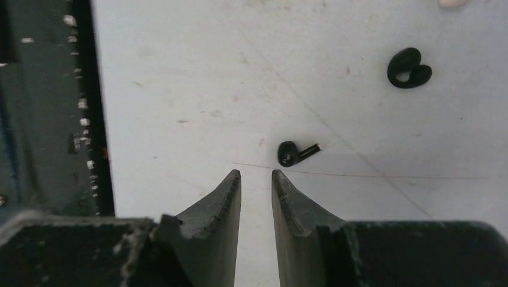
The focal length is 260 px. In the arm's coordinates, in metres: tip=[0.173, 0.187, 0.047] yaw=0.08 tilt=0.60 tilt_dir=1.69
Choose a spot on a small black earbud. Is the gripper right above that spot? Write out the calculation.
Small black earbud: pixel (290, 156)
Spot straight below the gripper: (257, 152)
Gap right in the picture ≈ 0.024 m
Gap up in the picture ≈ -0.001 m
Picture right, in the arm's axes = (cos(yaw), sin(yaw)) = (cos(0.08), sin(0.08)) = (0.997, 0.080)
Picture up, in the arm's axes = (-sin(yaw), cos(yaw)) = (-0.080, 0.997)
Move = gap right · picture right + gap up · picture up = 0.024 · (0.997, 0.080) + (-0.001) · (-0.080, 0.997) = (0.024, 0.001) m
Goal = tip + move = (0.173, 0.187) + (0.024, 0.001) = (0.197, 0.188) m
Distance to move = √(0.024² + 0.001²) = 0.024 m
Lined up (within 0.02 m)? 0.024 ≥ 0.02, so no
